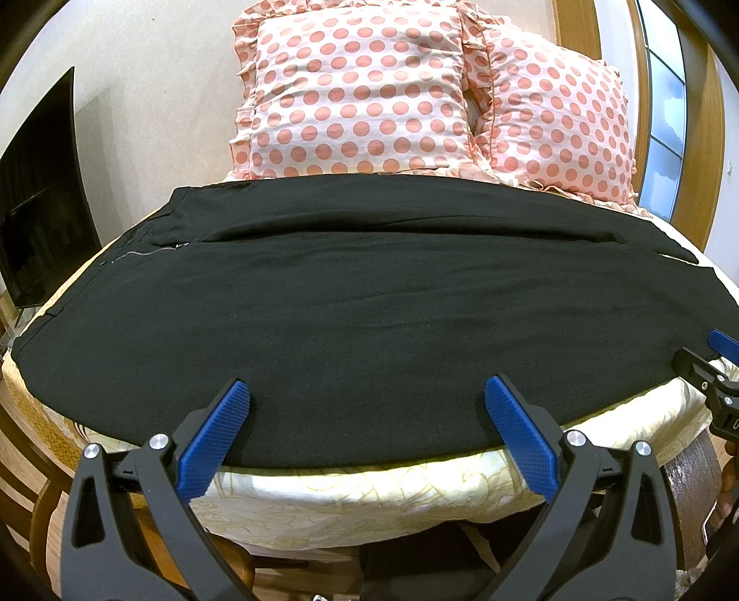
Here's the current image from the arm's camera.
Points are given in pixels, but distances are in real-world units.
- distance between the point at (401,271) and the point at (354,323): 6.0 cm
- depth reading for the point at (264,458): 8.8 cm
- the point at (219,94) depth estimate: 45.4 cm
